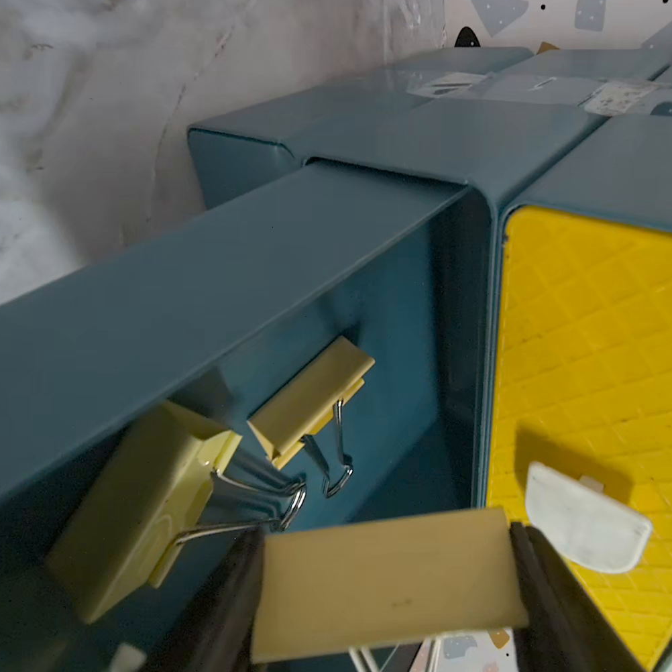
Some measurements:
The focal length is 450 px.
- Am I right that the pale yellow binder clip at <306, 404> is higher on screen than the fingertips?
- yes
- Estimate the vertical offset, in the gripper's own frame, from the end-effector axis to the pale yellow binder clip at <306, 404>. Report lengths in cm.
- 2.9cm down
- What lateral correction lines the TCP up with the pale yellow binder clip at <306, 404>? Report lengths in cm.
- 3.3cm to the left
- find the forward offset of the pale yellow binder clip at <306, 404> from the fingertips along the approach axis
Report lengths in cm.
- 8.0cm
